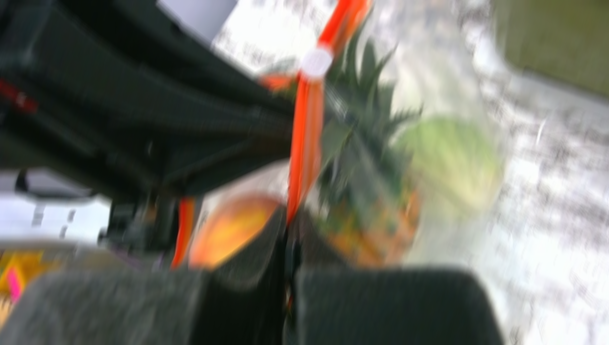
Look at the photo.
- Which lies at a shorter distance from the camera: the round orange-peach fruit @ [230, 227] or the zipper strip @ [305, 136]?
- Closer: the zipper strip
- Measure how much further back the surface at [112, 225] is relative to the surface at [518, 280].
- That's about 5.9 cm.
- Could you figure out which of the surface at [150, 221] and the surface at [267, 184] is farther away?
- Farther: the surface at [267, 184]
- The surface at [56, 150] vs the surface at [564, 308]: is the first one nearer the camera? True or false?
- true
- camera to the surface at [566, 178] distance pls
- Close to 29.1 cm.
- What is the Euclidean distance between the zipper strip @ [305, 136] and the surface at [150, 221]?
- ~8.8 cm
